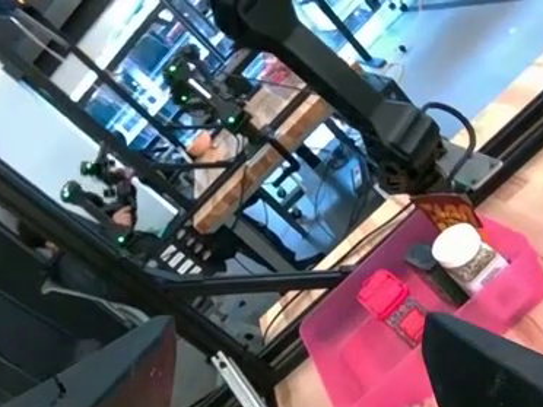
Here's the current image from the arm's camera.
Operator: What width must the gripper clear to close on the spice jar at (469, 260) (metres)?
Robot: around 0.040m
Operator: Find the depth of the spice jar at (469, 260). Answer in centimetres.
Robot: around 44.0cm
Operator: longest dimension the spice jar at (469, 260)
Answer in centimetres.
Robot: around 6.2cm
